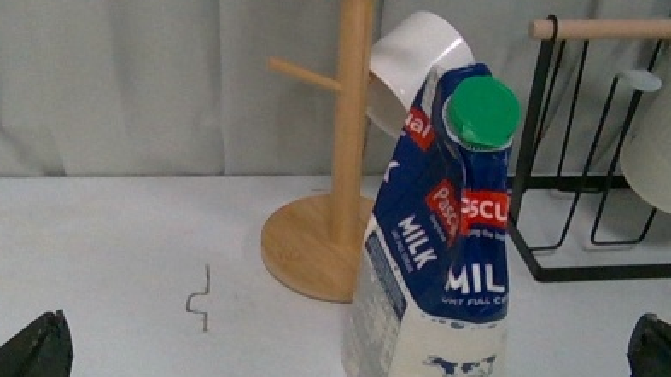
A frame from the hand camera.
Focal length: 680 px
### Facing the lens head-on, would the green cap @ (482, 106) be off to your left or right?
Left.

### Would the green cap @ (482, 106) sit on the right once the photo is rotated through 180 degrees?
No.

